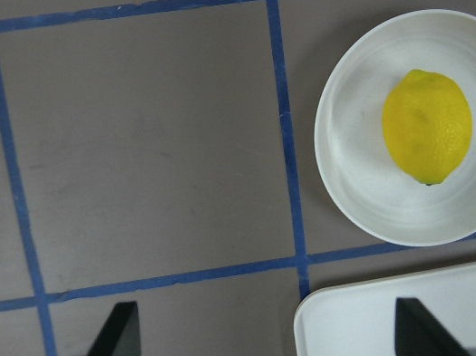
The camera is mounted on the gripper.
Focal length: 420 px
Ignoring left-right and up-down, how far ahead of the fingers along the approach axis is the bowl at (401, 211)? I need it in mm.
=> 223 mm.
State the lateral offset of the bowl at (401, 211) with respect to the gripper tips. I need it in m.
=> 0.140 m to the right.
